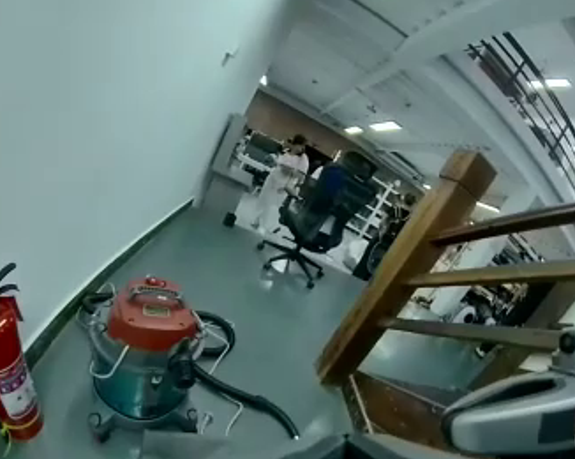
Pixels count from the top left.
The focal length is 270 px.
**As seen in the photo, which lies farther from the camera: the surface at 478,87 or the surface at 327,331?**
the surface at 478,87

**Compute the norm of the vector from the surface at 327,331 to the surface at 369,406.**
about 0.79 m

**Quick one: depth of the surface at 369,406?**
about 0.97 m

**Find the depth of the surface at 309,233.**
about 2.19 m

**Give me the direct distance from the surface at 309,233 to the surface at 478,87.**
about 2.55 m

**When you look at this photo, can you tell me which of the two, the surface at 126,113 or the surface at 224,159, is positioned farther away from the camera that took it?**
the surface at 224,159

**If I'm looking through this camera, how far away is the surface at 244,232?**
about 2.93 m

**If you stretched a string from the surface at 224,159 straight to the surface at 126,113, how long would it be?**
about 1.97 m

